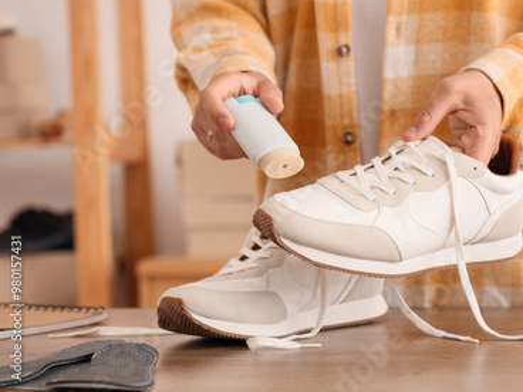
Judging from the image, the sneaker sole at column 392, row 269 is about 0.9 ft long.
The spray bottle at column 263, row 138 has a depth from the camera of 5.1 ft.
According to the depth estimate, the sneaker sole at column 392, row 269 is 5.0 ft from the camera.
